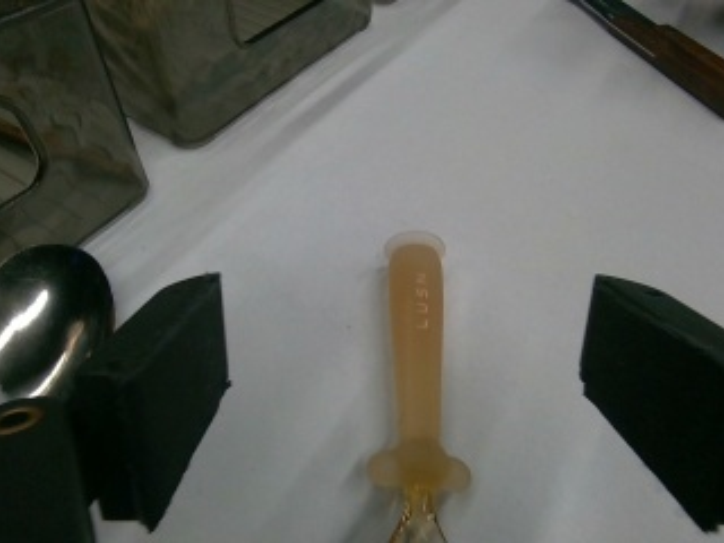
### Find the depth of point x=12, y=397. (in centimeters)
13.3 centimeters or so.

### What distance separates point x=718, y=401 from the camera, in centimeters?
About 6.4 centimeters.

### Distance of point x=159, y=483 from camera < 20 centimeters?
yep

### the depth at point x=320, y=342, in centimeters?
Somewhere near 15.6 centimeters.

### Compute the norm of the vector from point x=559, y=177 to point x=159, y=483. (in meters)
Straight line: 0.197 meters.

